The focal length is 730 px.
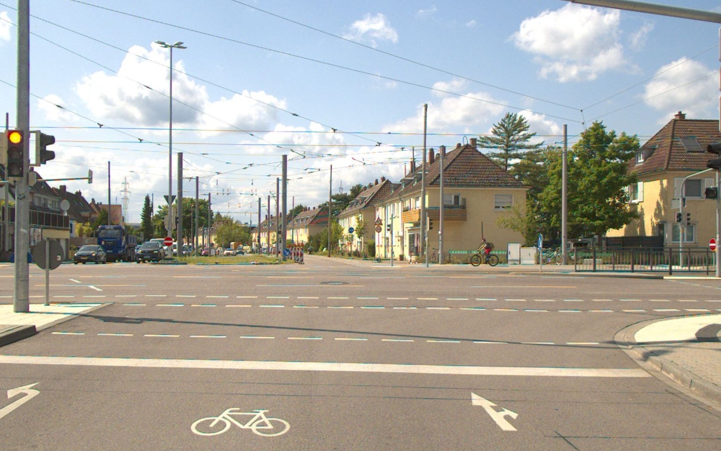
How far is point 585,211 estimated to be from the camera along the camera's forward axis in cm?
5004

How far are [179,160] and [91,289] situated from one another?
42466 millimetres

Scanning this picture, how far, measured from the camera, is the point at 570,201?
50.8 metres

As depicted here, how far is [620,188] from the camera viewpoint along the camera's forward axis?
49.7 meters

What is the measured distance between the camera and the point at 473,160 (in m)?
65.9

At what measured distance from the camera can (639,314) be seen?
48.1 ft

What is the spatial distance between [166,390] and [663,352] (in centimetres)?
653

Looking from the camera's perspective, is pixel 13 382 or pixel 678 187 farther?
pixel 678 187

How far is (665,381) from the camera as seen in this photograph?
830cm

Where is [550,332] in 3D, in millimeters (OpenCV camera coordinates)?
(3138, 1687, 12027)

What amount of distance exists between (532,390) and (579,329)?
5.30 m

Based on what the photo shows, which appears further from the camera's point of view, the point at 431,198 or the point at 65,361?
the point at 431,198

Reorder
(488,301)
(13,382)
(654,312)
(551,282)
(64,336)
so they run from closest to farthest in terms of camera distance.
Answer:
(13,382)
(64,336)
(654,312)
(488,301)
(551,282)

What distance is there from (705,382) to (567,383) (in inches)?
56.4

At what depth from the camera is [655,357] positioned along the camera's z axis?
951 centimetres

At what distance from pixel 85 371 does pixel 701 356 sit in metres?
7.45

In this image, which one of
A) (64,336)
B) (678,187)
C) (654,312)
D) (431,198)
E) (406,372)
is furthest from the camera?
(431,198)

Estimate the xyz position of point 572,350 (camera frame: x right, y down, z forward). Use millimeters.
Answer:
(2963, 1672, 10175)

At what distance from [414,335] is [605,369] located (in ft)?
11.0

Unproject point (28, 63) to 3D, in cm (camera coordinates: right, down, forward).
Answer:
(-609, -282, 1322)

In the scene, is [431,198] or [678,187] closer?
[678,187]

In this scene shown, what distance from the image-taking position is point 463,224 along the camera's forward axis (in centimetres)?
6368

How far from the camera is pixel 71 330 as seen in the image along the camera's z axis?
36.1 feet
